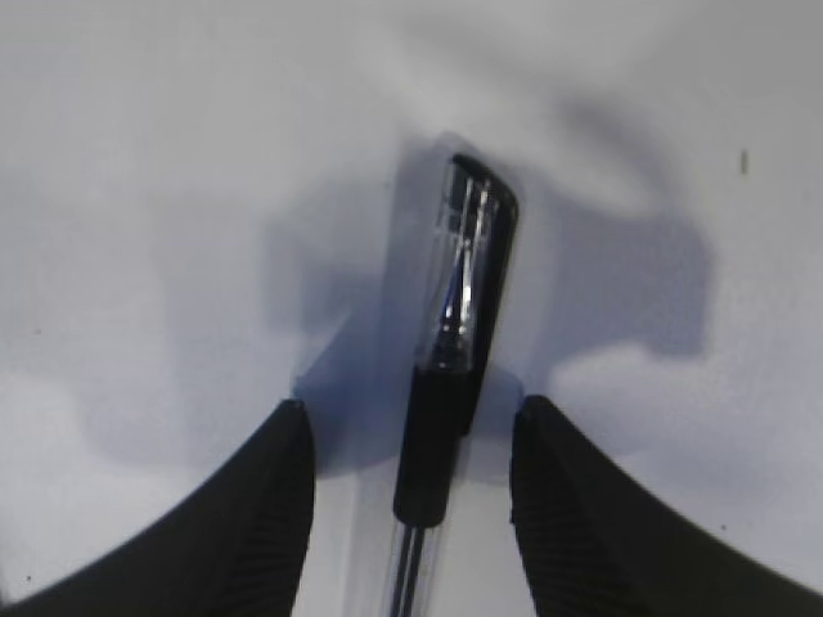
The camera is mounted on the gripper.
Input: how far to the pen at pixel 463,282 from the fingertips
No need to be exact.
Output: About 3 cm from the pen at pixel 463,282.
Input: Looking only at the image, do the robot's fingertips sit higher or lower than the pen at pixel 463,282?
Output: The robot's fingertips are lower in the image.
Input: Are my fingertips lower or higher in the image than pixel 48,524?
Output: In the image, the fingertips appear higher than pixel 48,524.
